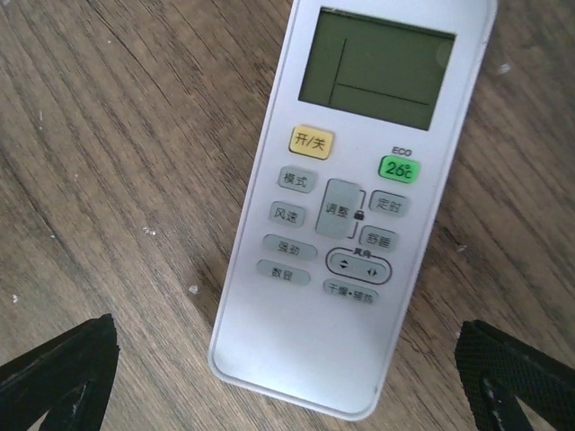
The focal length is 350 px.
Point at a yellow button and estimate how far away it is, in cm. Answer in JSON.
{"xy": [312, 143], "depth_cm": 10.0}
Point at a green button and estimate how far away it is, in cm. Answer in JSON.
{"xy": [396, 168], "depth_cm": 9.7}
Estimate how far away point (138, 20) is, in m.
0.121
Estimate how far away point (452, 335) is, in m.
0.116
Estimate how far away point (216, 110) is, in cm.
12.0
